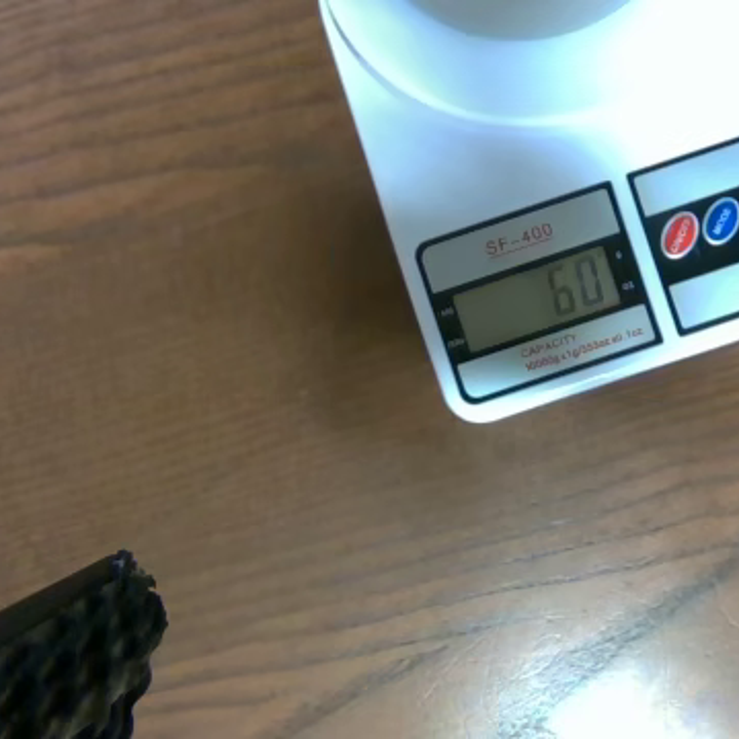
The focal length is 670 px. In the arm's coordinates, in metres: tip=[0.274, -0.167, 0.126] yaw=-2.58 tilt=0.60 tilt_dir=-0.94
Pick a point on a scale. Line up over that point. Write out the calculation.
Scale: at (608, 245)
Going straight down, the gripper lands at: (486, 523)
Error right in the image ≈ 0.039 m
Error up in the image ≈ 0.091 m
Image right, in the arm's axes = (cos(yaw), sin(yaw)) = (cos(-2.58), sin(-2.58)) = (-0.846, -0.533)
Image up, in the arm's axes = (-sin(yaw), cos(yaw)) = (0.533, -0.846)
Move = error right · image right + error up · image up = 0.039 · (-0.846, -0.533) + 0.091 · (0.533, -0.846) = (0.016, -0.098) m
Target = tip + move = (0.274, -0.167) + (0.016, -0.098) = (0.290, -0.265) m
Distance to move = √(0.016² + (-0.098)²) = 0.099 m
Lined up to begin with (within 0.02 m)? 0.099 ≥ 0.02, so no
